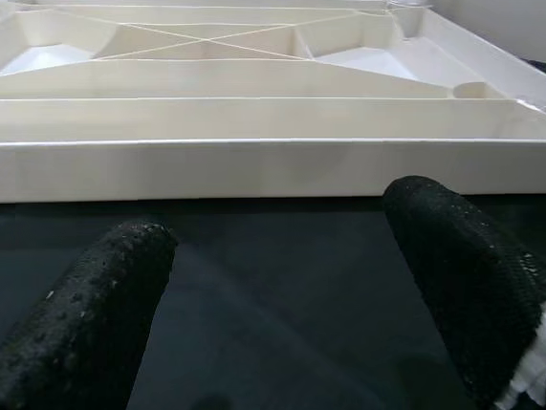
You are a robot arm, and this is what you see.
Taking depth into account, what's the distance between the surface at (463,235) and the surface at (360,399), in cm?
Approximately 8.7 cm.
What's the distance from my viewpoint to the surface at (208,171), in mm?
Approximately 177 mm.
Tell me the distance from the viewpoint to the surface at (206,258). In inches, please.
Approximately 7.0 in.
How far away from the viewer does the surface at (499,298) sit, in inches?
Approximately 2.5 in.
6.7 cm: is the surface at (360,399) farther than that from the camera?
Yep.
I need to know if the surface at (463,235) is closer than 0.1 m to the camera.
Yep.
